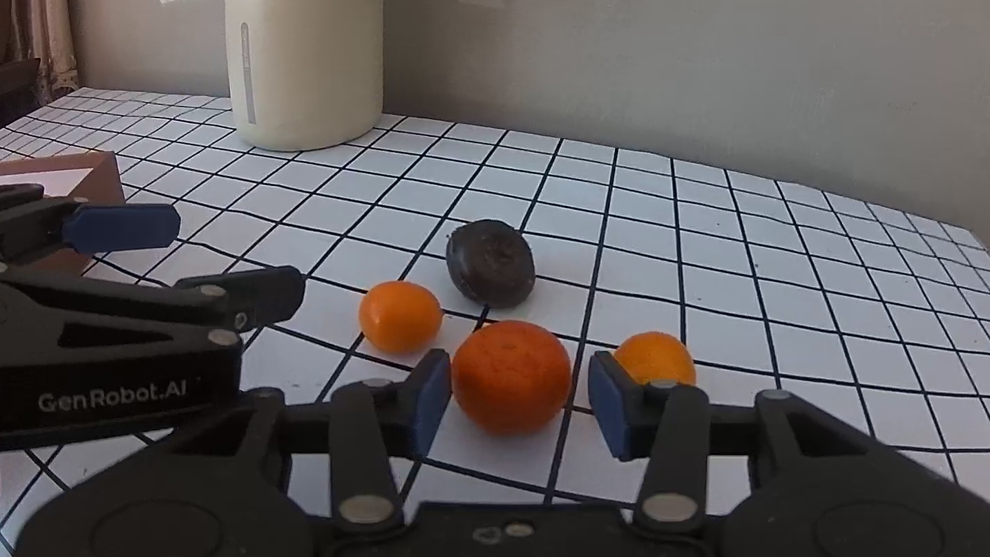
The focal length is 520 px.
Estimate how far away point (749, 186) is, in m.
0.386
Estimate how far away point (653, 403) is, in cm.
9.9
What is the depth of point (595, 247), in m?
0.295
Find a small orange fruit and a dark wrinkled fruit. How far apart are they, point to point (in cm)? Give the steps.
Small orange fruit: at (400, 314), depth: about 20.0 cm
Dark wrinkled fruit: at (488, 258), depth: about 23.2 cm
Difference across the image: about 4.0 cm
Depth difference = 23.2 - 20.0 = 3.2 cm
Total distance = sqrt(difference across the image^2 + depth difference^2) = sqrt(4.0^2 + 3.2^2) = 5.1 cm
